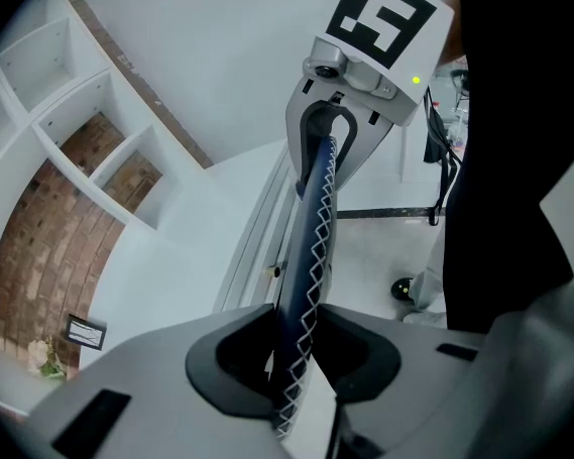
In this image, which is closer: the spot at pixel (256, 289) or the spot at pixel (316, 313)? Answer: The spot at pixel (316, 313)
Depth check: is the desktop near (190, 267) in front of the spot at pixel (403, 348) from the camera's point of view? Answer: No
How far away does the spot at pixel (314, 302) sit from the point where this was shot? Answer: 9.1 cm
